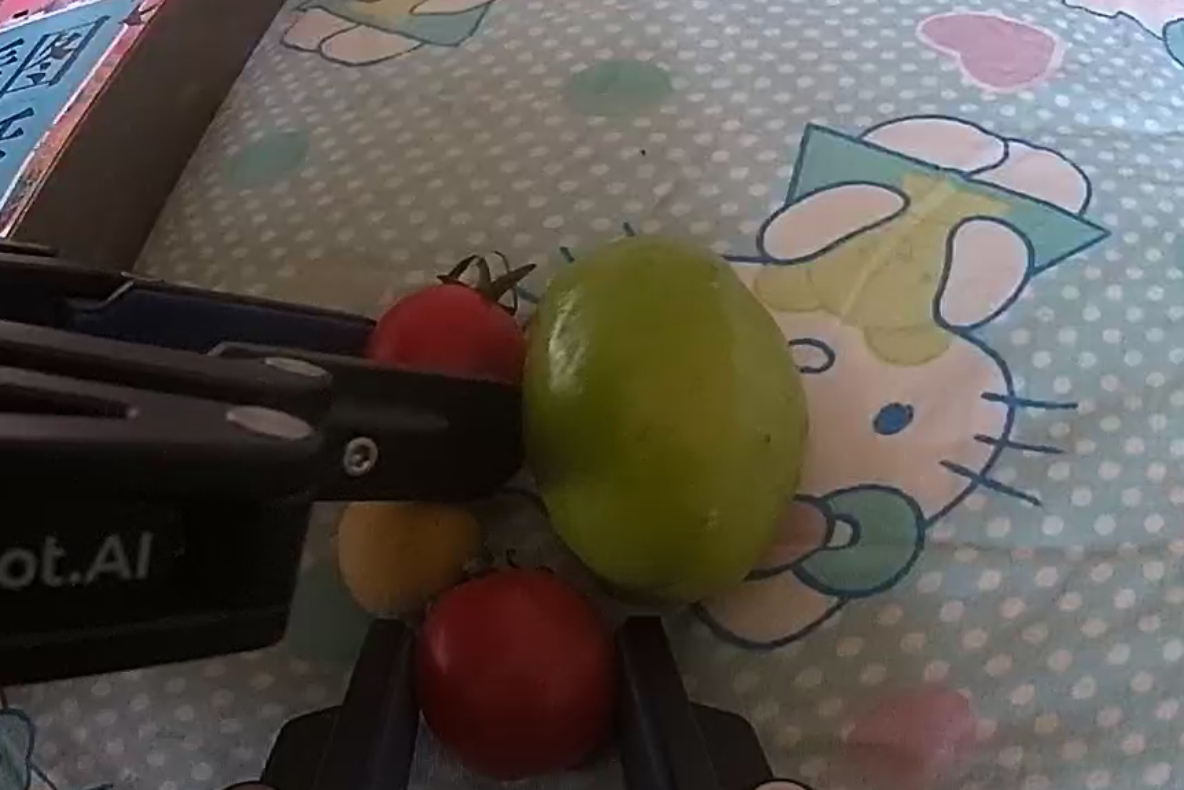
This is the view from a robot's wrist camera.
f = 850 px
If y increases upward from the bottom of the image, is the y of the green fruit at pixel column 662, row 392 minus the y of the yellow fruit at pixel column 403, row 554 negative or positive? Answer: positive
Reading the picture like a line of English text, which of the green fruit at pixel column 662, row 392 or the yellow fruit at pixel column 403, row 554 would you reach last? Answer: the green fruit
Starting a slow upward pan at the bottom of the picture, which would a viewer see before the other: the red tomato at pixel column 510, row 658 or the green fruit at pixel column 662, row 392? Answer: the red tomato
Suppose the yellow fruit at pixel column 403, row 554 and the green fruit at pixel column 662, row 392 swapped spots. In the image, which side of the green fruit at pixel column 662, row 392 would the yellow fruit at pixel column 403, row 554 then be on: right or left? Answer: right
